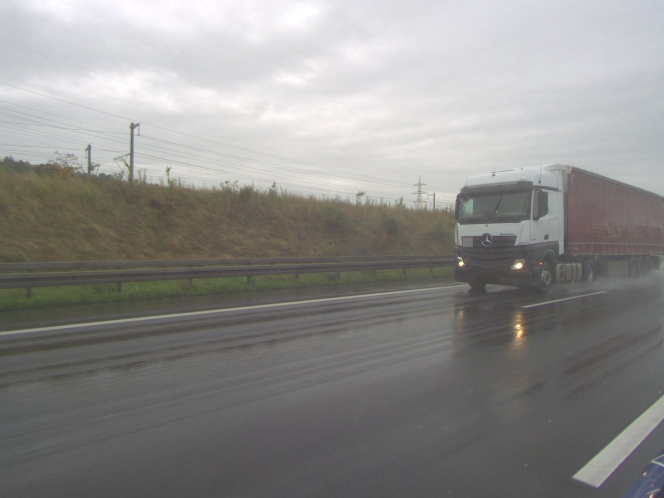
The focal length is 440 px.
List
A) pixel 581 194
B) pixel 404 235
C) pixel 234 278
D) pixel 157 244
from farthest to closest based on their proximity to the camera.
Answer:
pixel 404 235, pixel 157 244, pixel 581 194, pixel 234 278

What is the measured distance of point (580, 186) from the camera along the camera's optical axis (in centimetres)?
1525

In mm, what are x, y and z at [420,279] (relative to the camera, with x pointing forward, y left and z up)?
(19147, -3751, -1258)

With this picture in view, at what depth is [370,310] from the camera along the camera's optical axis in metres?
9.61

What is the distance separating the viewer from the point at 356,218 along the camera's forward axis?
87.9ft

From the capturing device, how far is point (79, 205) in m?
16.2

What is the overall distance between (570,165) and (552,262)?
3415 millimetres

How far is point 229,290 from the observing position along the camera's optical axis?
12821mm

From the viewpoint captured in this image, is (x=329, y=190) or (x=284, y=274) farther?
(x=329, y=190)

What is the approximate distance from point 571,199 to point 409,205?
20.1m

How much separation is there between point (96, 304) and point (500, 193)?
41.5 ft

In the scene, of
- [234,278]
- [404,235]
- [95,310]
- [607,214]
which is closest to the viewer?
[95,310]

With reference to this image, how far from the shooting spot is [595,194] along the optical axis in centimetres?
1622

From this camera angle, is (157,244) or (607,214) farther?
(607,214)

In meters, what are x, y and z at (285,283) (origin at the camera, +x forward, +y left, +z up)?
(14.28, 1.50, -1.08)

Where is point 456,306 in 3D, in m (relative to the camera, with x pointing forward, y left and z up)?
(10.34, -2.83, -1.26)

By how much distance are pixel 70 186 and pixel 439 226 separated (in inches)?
846

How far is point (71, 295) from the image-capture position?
1012 cm

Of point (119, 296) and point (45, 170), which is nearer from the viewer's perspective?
point (119, 296)

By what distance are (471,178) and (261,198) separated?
1259 cm

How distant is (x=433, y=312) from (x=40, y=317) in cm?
866

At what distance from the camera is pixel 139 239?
1595cm

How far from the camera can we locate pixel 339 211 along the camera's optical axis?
23.8 m
